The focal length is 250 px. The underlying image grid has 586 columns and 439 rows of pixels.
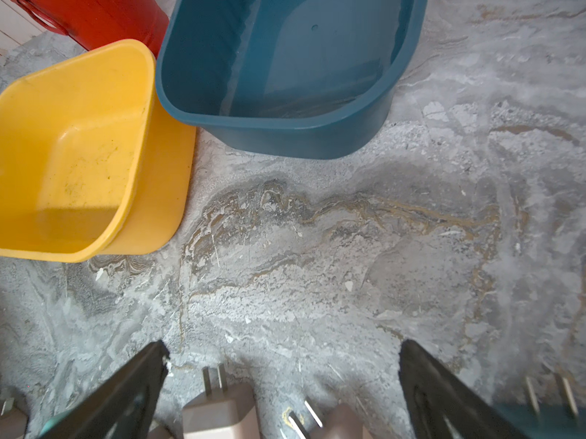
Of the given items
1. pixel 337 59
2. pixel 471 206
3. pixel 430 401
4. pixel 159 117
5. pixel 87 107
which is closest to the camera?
pixel 430 401

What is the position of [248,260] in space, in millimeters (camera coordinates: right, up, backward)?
(-35, -29, -190)

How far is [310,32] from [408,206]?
166 mm

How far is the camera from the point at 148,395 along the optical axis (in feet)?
0.274

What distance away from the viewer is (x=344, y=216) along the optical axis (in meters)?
0.172

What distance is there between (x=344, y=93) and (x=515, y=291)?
15.9 cm

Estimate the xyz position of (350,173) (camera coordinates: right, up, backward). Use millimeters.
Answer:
(41, 31, -176)

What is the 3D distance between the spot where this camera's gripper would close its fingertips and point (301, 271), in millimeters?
80

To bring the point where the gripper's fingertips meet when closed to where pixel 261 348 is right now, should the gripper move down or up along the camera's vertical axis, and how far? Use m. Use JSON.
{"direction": "down", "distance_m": 0.035}

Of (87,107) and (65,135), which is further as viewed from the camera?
(65,135)

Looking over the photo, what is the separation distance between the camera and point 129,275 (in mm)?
229

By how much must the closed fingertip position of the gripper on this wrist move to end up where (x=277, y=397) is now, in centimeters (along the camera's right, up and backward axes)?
(-0.8, -6.0, -6.7)

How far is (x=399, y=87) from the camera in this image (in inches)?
6.98

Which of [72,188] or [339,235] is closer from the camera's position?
[339,235]

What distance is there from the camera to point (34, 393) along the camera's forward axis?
0.789 ft

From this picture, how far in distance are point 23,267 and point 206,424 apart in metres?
0.319

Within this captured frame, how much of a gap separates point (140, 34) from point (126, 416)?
32.3 cm

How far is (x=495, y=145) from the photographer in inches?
5.93

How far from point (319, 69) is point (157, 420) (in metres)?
0.290

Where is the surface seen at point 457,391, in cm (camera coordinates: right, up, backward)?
(4.5, -4.4, -7.0)

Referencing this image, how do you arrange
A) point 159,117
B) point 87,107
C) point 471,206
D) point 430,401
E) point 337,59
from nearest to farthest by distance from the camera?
point 430,401 < point 471,206 < point 159,117 < point 337,59 < point 87,107

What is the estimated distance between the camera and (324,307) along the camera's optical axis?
0.164 metres

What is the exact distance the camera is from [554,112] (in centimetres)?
14.4

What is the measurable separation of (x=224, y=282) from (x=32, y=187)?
0.914 ft

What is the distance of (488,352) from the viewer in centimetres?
13.2

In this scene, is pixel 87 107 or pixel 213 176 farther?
pixel 87 107

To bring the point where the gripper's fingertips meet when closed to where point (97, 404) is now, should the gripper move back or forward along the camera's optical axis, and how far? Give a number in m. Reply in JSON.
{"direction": "back", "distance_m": 0.031}
